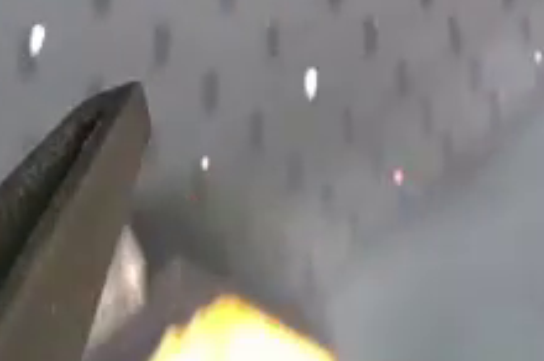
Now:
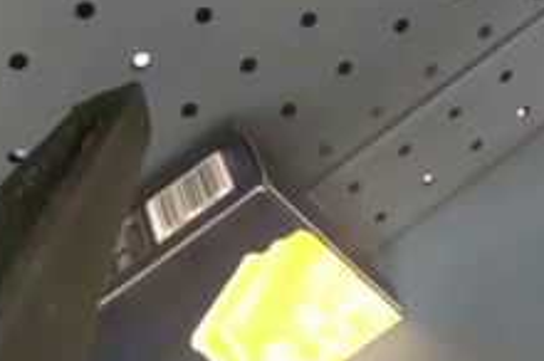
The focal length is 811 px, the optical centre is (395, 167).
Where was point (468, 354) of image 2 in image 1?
out of view
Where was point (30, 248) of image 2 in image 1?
on the gripper
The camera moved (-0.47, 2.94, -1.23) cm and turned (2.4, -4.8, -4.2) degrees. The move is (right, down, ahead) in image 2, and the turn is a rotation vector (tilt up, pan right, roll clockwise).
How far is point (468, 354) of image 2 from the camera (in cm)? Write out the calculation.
Same point in image 1: out of view, so can't triangulate
Estimated depth: about 30.8 cm
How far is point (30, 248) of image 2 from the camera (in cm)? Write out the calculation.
Same point in image 1: it moves with the camera, so can't triangulate
Estimated depth: about 9.3 cm
